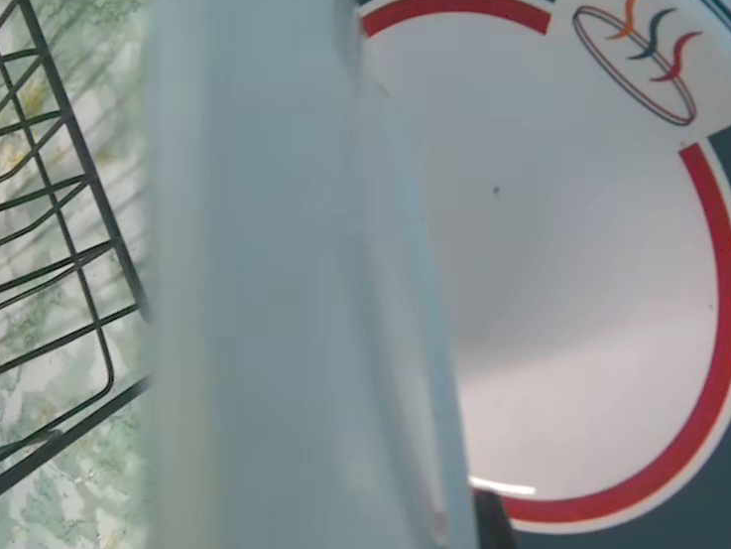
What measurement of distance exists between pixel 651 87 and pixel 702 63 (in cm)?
1.4

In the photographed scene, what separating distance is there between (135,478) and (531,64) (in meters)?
0.310

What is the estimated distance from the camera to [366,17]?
176 mm

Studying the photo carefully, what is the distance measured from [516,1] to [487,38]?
13mm

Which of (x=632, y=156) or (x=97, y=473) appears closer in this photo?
(x=632, y=156)

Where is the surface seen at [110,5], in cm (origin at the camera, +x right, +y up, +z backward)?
(-10.9, 11.0, -28.2)

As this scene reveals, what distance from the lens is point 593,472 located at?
0.185 m

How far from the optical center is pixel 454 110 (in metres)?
0.174

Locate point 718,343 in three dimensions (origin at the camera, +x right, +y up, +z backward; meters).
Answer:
(0.081, -0.014, -0.151)

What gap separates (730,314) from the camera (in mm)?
147

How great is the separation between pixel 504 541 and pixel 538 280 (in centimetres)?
10.0

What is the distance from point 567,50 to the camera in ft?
0.490

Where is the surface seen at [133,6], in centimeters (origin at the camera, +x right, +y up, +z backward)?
(-9.6, 10.6, -27.3)

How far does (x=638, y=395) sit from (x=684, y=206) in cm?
4.9

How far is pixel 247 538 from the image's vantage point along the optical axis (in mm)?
120

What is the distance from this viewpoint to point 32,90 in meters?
0.340

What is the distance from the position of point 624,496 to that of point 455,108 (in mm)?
104

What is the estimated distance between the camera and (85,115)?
0.317 metres

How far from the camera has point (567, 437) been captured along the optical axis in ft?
0.615
